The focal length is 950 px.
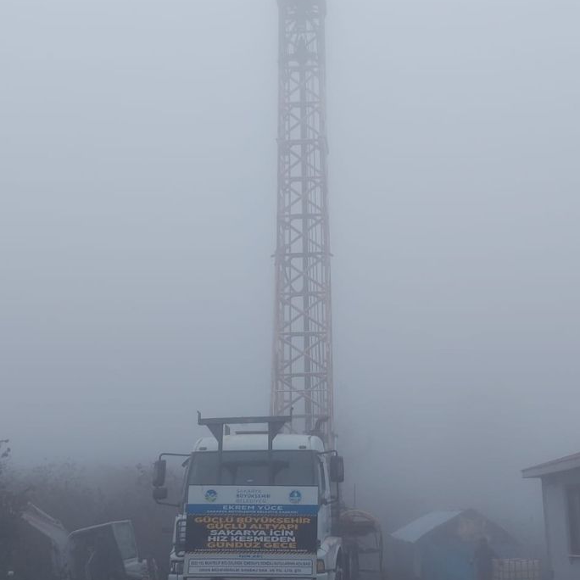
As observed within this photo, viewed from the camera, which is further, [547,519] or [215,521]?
[547,519]

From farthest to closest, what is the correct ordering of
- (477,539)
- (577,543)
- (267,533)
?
1. (477,539)
2. (577,543)
3. (267,533)

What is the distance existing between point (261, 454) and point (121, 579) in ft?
18.1

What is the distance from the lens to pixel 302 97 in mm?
26935

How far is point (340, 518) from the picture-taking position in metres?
17.7

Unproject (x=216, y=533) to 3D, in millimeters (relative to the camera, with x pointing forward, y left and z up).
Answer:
(13112, 1011, -3378)

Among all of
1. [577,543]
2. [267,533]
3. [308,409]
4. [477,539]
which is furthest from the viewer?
[477,539]

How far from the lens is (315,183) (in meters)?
25.8

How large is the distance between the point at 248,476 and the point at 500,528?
16.9 m

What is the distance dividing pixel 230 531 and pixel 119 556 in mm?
6587

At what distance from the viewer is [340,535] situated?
17.5m

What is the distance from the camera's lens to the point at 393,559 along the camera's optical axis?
30526 mm

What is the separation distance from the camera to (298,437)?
14.8m

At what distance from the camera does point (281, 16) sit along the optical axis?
27.4m

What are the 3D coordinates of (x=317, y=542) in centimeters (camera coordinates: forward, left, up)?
(1326, -39, -356)

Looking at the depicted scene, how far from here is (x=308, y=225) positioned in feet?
83.0

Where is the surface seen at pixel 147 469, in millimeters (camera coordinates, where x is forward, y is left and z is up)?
(28727, 4292, -5415)

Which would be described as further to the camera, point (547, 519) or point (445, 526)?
point (445, 526)

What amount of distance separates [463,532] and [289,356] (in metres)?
8.65

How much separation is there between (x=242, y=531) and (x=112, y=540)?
664 cm

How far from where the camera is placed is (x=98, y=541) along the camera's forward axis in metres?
18.8

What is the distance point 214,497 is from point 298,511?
1215mm

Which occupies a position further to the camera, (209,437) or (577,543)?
(577,543)
